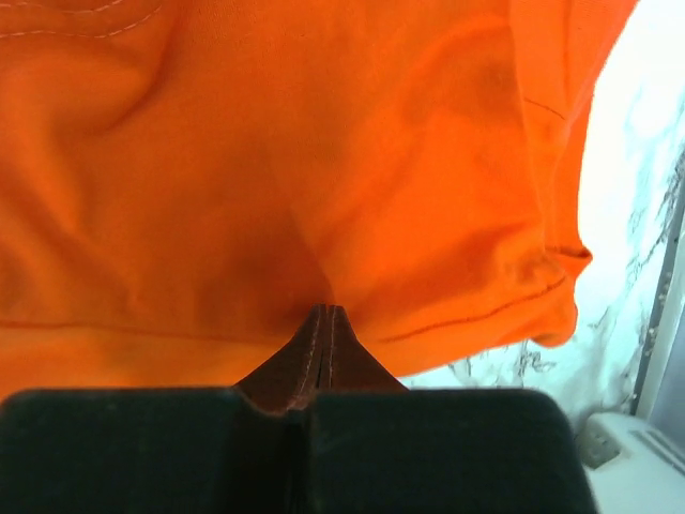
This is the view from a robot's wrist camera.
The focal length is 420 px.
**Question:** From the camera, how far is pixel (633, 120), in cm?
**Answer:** 19 cm

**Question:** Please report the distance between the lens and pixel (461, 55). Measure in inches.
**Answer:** 6 in

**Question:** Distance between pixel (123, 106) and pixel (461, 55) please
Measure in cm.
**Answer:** 11 cm

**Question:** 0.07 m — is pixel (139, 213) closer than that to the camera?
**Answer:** no

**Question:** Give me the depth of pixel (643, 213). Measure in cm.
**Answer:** 23 cm

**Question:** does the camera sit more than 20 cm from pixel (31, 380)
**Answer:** no

